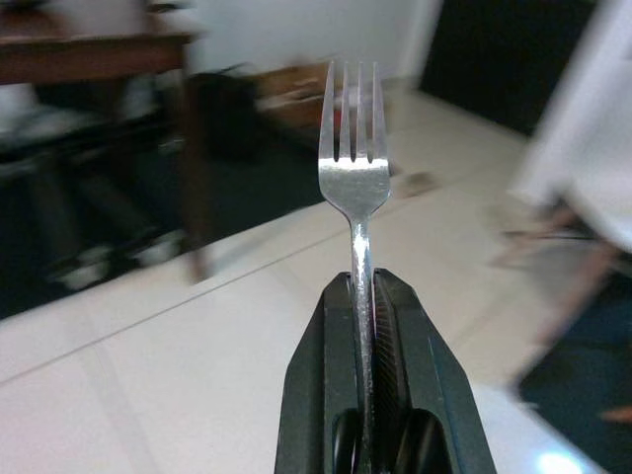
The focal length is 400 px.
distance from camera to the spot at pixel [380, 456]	7.2 centimetres
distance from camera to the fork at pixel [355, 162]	12.7 centimetres
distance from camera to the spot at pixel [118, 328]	98.1 centimetres
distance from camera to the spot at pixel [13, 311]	97.1 centimetres
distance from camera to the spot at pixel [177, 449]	78.9 centimetres
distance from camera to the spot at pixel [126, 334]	97.0 centimetres
